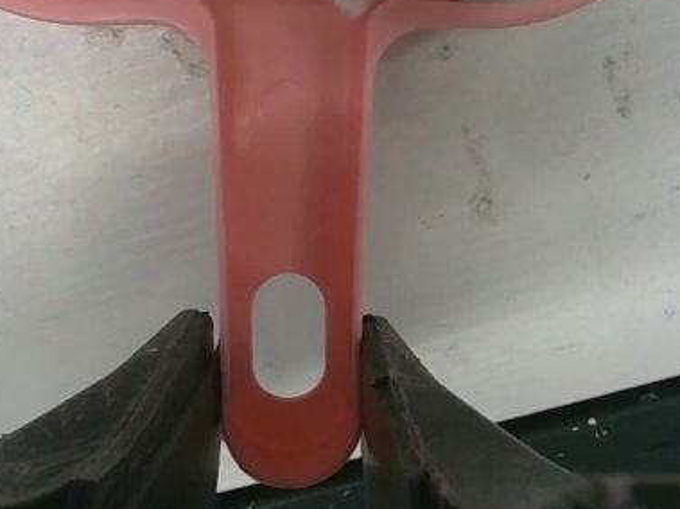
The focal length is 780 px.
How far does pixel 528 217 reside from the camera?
177mm

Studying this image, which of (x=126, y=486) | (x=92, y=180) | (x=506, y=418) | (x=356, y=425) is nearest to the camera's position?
(x=126, y=486)

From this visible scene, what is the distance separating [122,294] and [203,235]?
2.4 cm

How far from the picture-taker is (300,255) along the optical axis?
138 mm

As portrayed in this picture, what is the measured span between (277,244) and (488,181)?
0.059 metres

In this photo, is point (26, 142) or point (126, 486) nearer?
point (126, 486)

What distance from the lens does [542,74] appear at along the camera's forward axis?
0.538 feet

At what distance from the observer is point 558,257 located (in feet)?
0.596

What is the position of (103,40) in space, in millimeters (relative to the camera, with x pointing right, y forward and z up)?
(-47, 153, 43)

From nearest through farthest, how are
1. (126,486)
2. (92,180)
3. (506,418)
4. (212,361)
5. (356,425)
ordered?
(126,486) < (212,361) < (356,425) < (92,180) < (506,418)

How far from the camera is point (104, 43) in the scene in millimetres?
153

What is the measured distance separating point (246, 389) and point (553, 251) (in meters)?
0.082

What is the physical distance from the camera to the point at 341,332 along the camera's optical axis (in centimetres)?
14.2

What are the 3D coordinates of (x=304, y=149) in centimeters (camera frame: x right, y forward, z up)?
(-0.6, 13.3, 1.8)

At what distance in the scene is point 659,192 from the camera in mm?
178

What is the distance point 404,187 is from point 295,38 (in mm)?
52

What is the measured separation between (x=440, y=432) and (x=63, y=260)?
112 mm

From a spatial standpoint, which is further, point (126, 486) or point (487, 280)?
point (487, 280)

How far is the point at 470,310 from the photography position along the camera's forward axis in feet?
0.609

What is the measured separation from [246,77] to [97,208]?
0.056 metres

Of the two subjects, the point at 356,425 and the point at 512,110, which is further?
the point at 512,110

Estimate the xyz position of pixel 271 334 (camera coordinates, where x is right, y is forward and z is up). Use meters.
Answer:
(-0.013, 0.144, -0.015)

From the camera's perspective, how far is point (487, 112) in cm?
16.6
